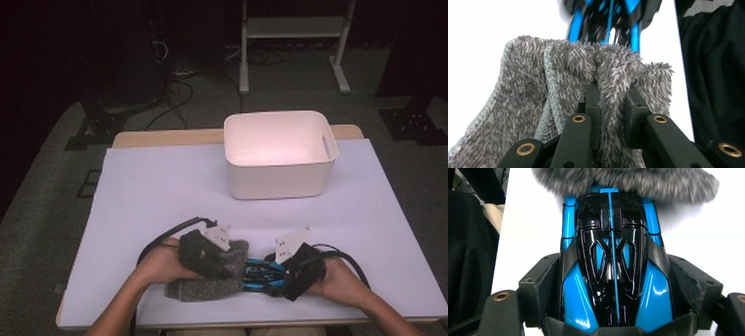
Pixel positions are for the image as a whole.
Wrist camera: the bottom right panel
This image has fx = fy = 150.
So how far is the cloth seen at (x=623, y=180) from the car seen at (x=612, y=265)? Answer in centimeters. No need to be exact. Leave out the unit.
5

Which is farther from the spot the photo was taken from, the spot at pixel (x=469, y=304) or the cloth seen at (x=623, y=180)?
spot at pixel (x=469, y=304)

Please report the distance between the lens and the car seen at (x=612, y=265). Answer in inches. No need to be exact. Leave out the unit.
3

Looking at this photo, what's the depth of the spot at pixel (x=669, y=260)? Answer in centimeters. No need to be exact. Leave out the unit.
8

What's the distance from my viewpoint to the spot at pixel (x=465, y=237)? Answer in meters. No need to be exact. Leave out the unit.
0.20

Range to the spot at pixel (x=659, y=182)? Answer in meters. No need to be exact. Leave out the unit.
0.10

